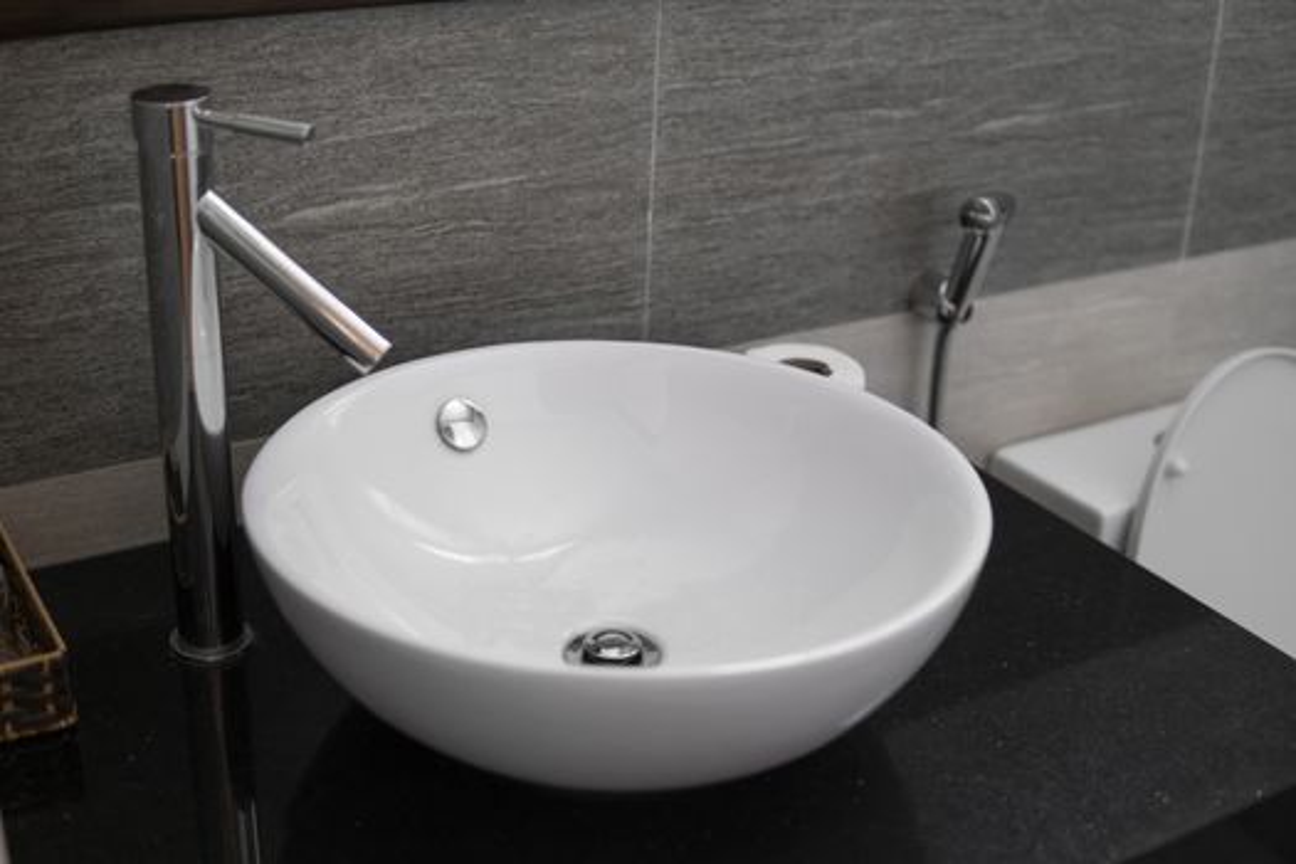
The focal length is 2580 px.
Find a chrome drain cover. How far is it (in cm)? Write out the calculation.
Pixel: (613, 648)
Edges: (564, 650), (660, 650)
Apparent size = 660 - 564 = 96 px
Real size ≈ 5.6 cm
Distance = focal length × real size / apparent size = 2580 × 5.6 / 96 = 150.5 cm
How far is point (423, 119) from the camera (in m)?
1.636
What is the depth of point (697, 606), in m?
1.554
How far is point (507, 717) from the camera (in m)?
1.315
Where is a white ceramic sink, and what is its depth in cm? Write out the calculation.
Pixel: (620, 544)
Edges: (250, 536), (976, 566)
Apparent size = √((976 - 250)² + (566 - 536)²) = 727 px
Real size ≈ 43.4 cm
Distance = focal length × real size / apparent size = 2580 × 43.4 / 727 = 154.0 cm
